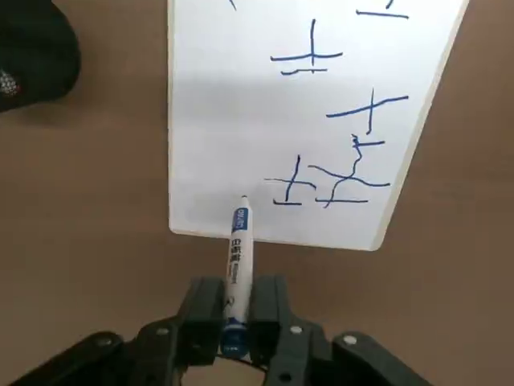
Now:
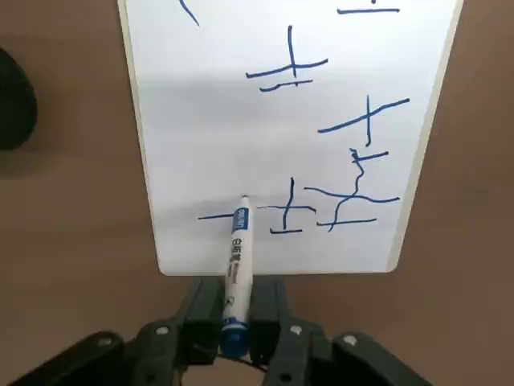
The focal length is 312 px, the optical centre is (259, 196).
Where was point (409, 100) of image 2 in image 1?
[408, 97]
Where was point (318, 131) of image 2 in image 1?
[326, 115]
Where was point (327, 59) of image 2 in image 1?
[342, 53]
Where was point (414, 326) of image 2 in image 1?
[390, 304]
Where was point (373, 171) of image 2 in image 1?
[369, 157]
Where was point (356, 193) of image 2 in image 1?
[353, 175]
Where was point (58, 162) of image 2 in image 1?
[91, 118]
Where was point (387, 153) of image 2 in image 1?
[384, 142]
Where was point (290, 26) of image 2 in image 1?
[314, 19]
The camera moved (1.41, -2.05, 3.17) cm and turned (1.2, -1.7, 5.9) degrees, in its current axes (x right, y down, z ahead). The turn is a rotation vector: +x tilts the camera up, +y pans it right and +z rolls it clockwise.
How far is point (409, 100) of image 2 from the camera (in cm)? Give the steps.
Match in image 1: (408, 97)
Lens distortion: small
Without the rotation = (408, 97) rotated by (-1.2, 1.7, -5.9) degrees = (408, 87)
Parallax in y = 87 - 100 = -13 px
Pixels from centre = 87 - 196 = -109 px
Depth = (focal length * move down - pixels from centre * move ahead) / parallax = (312 * (-2.05) - (-109) * 3.17) / (-13) = (-639.6 - (-345.53)) / (-13) = -294.07 / (-13) = 22.6 cm
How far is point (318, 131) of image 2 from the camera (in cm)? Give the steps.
Match in image 1: (326, 115)
Lens distortion: small
Without the rotation = (326, 115) rotated by (-1.2, 1.7, -5.9) degrees = (327, 115)
Parallax in y = 115 - 131 = -16 px
Pixels from centre = 115 - 196 = -81 px
Depth = (focal length * move down - pixels from centre * move ahead) / parallax = (312 * (-2.05) - (-81) * 3.17) / (-16) = (-639.6 - (-256.77)) / (-16) = -382.83 / (-16) = 23.9 cm
